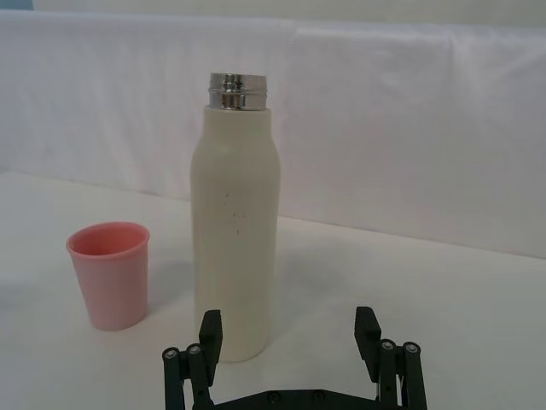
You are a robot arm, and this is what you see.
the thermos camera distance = 241 millimeters
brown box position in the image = not in this picture
